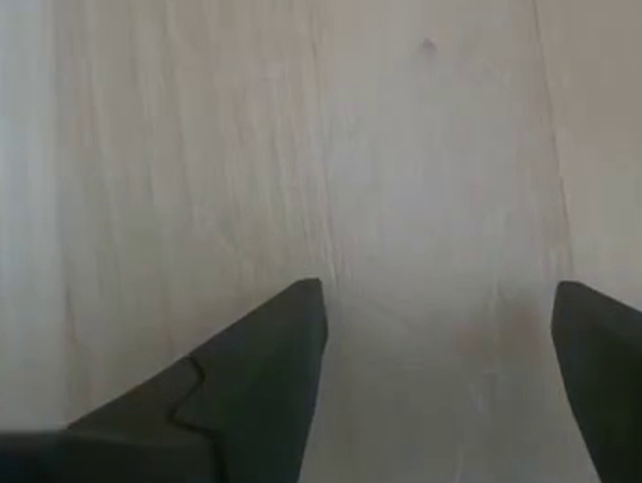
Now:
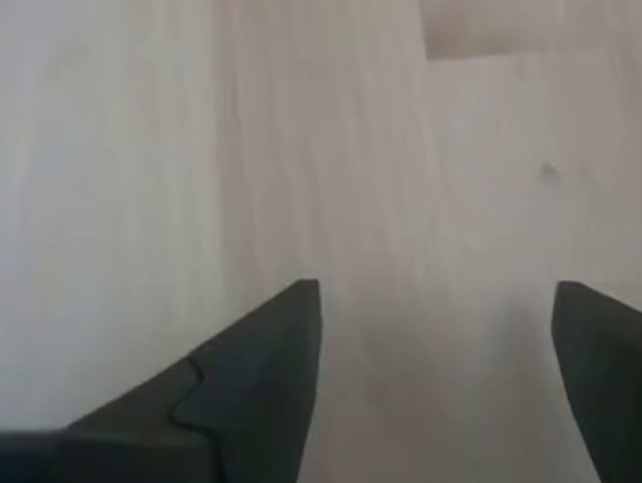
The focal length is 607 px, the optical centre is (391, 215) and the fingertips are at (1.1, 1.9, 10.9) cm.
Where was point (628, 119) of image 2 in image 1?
[515, 0]
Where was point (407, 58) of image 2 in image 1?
out of view
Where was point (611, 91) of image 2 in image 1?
out of view
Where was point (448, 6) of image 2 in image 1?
out of view
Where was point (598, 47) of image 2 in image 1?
out of view
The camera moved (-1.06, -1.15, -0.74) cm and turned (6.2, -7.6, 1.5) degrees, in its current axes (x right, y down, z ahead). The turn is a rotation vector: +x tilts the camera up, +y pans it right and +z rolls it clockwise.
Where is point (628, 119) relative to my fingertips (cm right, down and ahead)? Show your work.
Match in image 1: (515, 0)
Lens distortion: small
With the camera's turn undone = (515, 0) rotated by (-6.2, 7.6, -1.5) degrees = (591, 61)
Parallax in y = 61 - 119 = -58 px
Pixels from centre = 61 - 215 = -154 px
Depth = (focal length · move down - pixels from centre · move ahead) / parallax = (607 · (-1.15) - (-154) · (-0.74)) / (-58) = (-698.05 - 113.96) / (-58) = -812.01 / (-58) = 14.0 cm
Right of the camera = (x - centre x) · depth / focal length = (628 - 391) · 14.0 / 607 = 5.5 cm
Down from the camera = (y - centre y) · depth / focal length = (119 - 215) · 14.0 / 607 = -2.2 cm
From the fingertips = (right, down, depth) - fingertips = (5.5, -2.2, 14.0) - (1.1, 1.9, 10.9) = (4.4, -4.1, 3.1) cm
Between the fingers? no
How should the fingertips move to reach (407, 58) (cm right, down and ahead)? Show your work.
Match in image 1: out of view, so can't triangulate
Depth by eye ≈ 13.5 cm
Right of the camera = (x - centre x) · depth / focal length = (407 - 391) · 13.5 / 607 = 0.4 cm
Down from the camera = (y - centre y) · depth / focal length = (58 - 215) · 13.5 / 607 = -3.5 cm
From the fingertips = (right, down, depth) - fingertips = (0.4, -3.5, 13.5) - (1.1, 1.9, 10.9) = (-0.7, -5.4, 2.6) cm
Between the fingers? no
